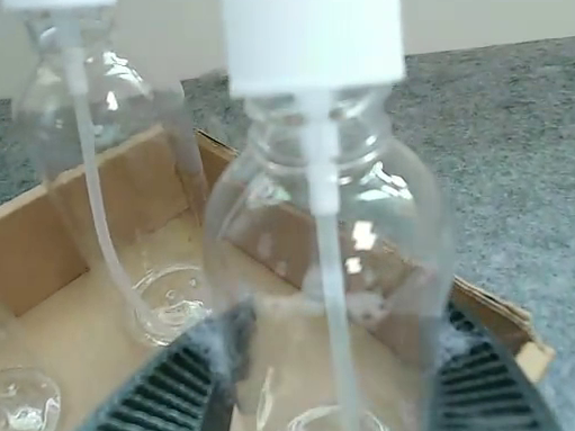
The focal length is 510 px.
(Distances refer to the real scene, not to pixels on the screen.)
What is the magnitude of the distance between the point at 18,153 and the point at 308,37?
0.877ft

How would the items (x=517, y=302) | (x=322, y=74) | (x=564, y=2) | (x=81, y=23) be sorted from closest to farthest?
1. (x=322, y=74)
2. (x=81, y=23)
3. (x=517, y=302)
4. (x=564, y=2)

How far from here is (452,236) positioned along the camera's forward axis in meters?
0.198

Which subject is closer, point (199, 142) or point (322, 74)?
point (322, 74)

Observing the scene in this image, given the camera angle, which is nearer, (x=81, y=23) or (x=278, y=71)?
(x=278, y=71)

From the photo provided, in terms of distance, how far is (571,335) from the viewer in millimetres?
162

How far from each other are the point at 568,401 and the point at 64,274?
178mm

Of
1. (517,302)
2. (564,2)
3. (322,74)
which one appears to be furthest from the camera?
(564,2)

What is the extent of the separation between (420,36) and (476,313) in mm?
217

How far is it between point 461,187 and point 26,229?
173mm

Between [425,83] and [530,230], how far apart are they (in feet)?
0.392

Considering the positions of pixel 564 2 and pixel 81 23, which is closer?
pixel 81 23

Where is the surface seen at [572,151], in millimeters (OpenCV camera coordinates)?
(126, -28, 230)

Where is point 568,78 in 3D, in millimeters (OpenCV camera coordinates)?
(148, -72, 274)

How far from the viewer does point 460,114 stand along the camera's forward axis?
261mm

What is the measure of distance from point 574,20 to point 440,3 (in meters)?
0.080

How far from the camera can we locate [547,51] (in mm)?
297

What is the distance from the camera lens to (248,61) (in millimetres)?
66

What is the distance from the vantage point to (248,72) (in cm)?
6.7

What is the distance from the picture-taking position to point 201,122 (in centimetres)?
28.2

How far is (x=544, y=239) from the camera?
0.633 ft

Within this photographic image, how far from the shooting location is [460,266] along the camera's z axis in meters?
0.187

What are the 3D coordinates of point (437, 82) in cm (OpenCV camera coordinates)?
(8.2, -7.3, 28.6)
